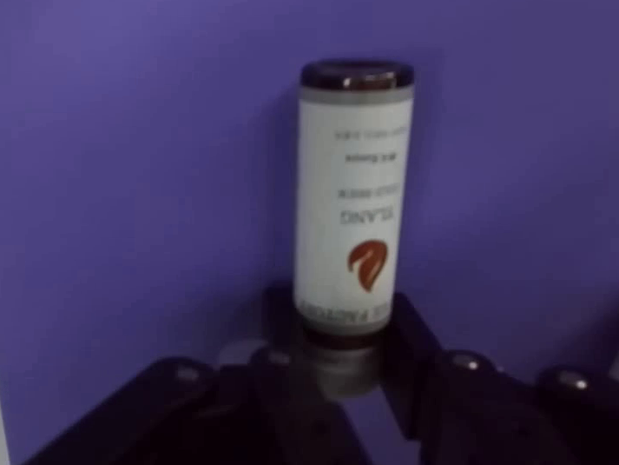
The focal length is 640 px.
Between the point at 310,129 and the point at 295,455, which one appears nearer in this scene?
the point at 295,455

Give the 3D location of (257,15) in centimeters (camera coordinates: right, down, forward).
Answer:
(-1.2, -5.0, 14.9)

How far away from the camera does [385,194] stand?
0.143 metres

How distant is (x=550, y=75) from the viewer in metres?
0.167

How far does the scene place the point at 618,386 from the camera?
0.127 metres

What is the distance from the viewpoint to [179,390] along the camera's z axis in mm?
111

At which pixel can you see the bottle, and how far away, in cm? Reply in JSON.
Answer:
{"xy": [354, 206], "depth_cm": 14.1}

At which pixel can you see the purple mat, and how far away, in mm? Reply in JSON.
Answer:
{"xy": [124, 163], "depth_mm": 157}

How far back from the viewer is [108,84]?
149 millimetres

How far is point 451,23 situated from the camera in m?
0.158

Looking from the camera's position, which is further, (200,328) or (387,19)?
(200,328)

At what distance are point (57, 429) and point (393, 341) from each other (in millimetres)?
109

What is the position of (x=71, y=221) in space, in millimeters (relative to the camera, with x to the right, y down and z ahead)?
(-62, -3, 161)

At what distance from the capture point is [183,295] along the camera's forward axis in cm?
17.4

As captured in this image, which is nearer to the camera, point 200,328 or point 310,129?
point 310,129

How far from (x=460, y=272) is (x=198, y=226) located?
0.245ft

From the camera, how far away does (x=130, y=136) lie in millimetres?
155

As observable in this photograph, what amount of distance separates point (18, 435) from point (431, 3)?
0.167m

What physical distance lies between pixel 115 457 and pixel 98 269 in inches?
3.31
